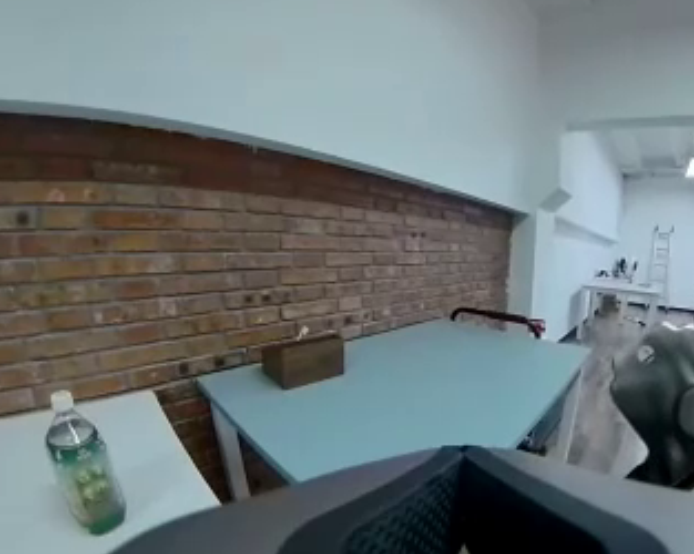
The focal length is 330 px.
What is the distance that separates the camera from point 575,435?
1.569m

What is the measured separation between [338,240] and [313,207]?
154mm

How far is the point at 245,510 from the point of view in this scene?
0.074 m

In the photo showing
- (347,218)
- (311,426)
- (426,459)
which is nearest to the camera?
(426,459)

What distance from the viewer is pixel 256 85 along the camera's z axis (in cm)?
84.6

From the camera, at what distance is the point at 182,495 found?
49.3cm

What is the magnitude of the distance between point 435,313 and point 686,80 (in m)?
2.204

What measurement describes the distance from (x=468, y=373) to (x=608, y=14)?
267.1cm

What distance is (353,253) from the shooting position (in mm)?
1296

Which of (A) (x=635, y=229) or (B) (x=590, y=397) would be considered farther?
(A) (x=635, y=229)

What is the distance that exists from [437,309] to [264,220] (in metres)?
0.999

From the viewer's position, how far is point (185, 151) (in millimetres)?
891

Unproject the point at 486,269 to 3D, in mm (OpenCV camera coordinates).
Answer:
(868, -52, 1972)

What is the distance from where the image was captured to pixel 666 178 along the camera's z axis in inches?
153.05

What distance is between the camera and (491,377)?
2.949 feet

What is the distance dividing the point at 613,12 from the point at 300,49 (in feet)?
7.738

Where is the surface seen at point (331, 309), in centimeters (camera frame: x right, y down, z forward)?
(-5.9, 11.7, 125.1)

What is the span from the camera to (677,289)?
3836 millimetres

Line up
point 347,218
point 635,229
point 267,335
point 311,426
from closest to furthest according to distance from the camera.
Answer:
point 311,426
point 267,335
point 347,218
point 635,229

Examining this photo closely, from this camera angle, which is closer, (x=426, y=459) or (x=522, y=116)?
(x=426, y=459)

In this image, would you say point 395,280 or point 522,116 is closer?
point 395,280

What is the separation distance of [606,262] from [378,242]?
16.699 ft

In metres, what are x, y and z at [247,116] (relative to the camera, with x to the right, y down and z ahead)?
(-0.272, -0.408, 0.847)
